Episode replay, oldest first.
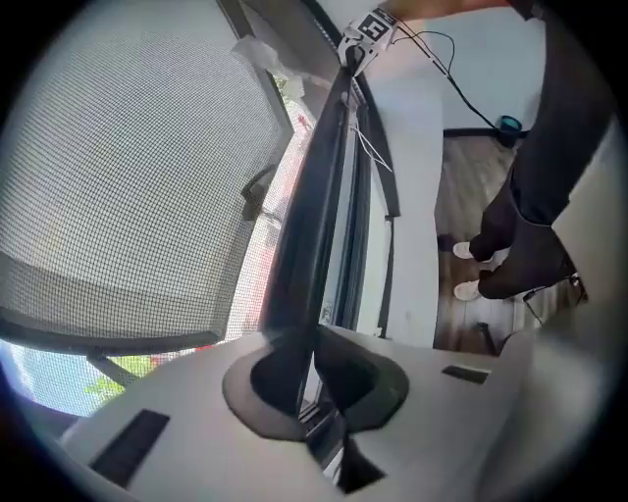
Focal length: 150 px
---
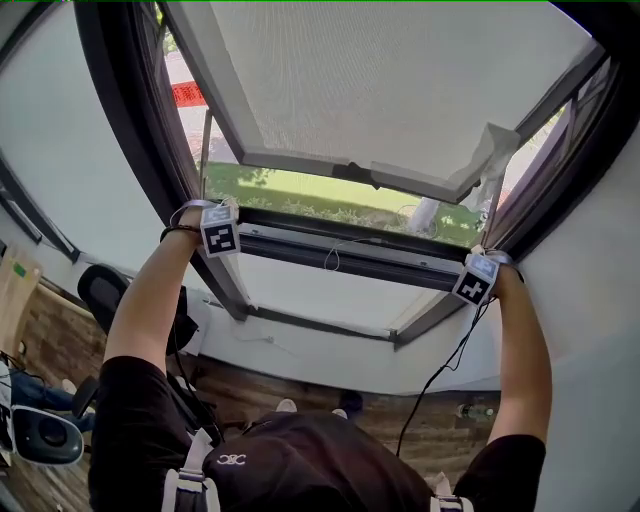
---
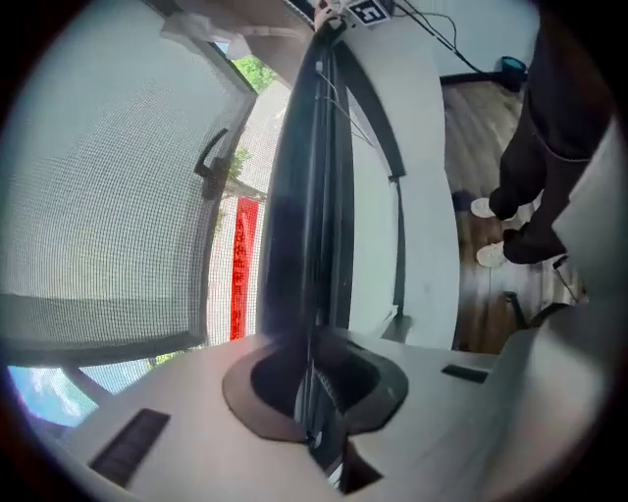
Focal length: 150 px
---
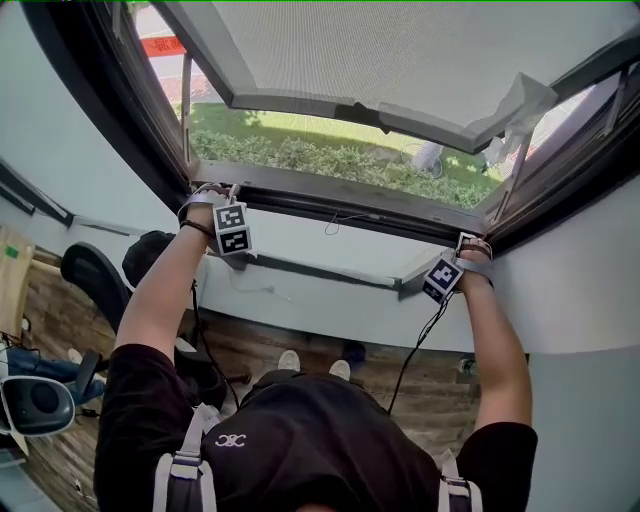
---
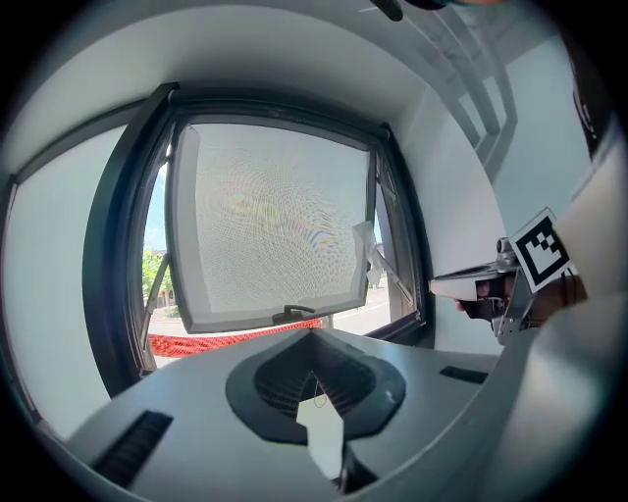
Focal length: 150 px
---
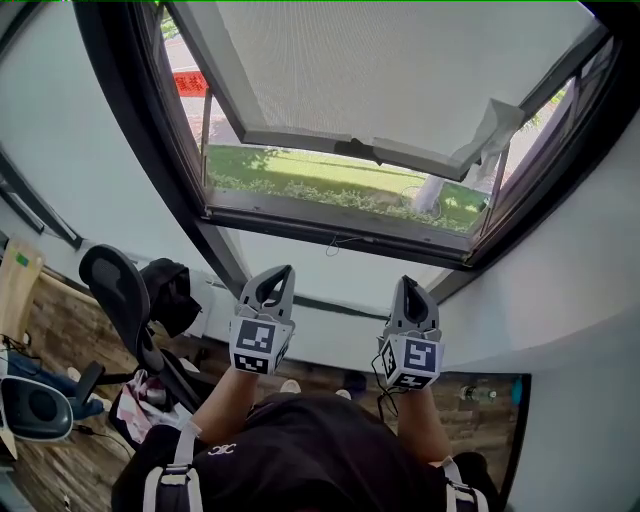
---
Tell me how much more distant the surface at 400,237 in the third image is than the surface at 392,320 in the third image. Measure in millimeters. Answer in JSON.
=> {"value_mm": 124}
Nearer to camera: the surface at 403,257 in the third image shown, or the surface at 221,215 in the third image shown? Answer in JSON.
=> {"value": "surface at 221,215 in the third image shown"}
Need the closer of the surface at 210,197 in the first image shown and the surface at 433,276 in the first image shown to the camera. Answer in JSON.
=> {"value": "surface at 210,197 in the first image shown"}
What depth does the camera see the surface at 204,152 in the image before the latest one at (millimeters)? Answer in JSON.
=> {"value_mm": 383}
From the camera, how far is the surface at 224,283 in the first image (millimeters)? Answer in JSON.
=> {"value_mm": 355}
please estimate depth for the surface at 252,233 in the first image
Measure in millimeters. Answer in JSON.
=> {"value_mm": 408}
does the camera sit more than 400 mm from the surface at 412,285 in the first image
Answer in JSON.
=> {"value": true}
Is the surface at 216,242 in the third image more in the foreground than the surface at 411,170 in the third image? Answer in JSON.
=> {"value": true}
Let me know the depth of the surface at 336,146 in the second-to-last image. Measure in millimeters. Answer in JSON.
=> {"value_mm": 562}
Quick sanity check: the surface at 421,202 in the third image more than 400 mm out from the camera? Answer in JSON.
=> {"value": true}
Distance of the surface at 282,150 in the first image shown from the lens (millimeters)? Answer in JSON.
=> {"value_mm": 497}
